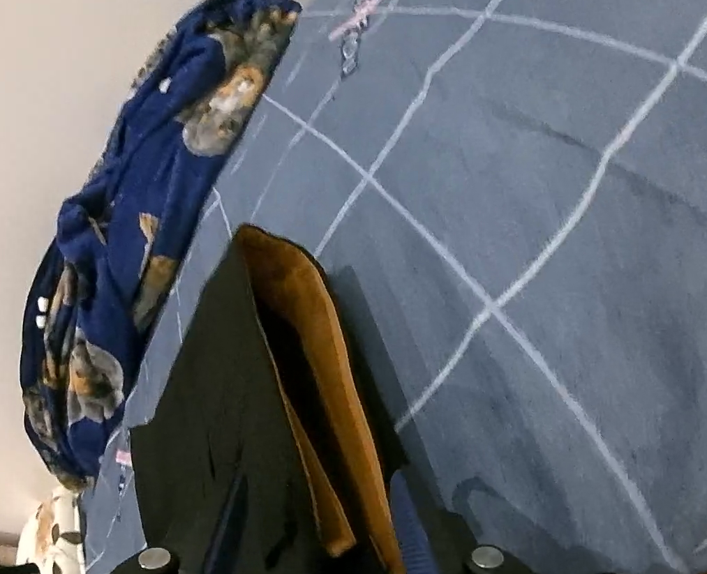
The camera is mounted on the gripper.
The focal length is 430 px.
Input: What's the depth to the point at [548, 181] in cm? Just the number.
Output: 14.8
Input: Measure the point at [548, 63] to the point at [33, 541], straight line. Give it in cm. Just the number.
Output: 130.3
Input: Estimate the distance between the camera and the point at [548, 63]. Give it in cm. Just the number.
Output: 16.2
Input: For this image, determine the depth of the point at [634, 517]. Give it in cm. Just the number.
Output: 8.7
